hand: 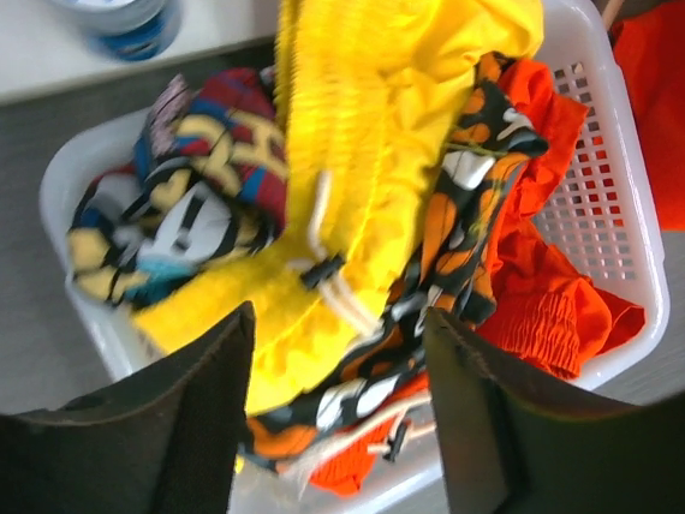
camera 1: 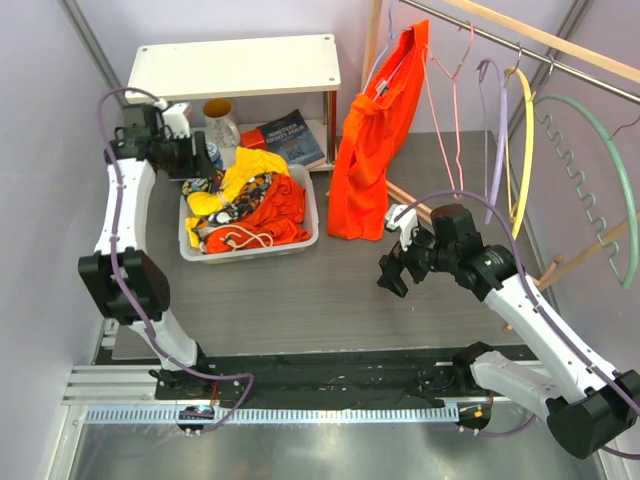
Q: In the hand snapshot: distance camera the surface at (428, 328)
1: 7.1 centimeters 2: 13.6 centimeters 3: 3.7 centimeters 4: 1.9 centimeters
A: 2
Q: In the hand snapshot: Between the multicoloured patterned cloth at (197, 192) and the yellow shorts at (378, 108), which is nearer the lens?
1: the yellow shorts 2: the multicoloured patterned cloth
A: 2
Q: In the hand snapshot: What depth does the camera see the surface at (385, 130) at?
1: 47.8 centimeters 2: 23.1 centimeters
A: 2
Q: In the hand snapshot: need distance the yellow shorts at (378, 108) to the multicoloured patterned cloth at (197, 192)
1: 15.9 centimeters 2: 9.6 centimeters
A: 2
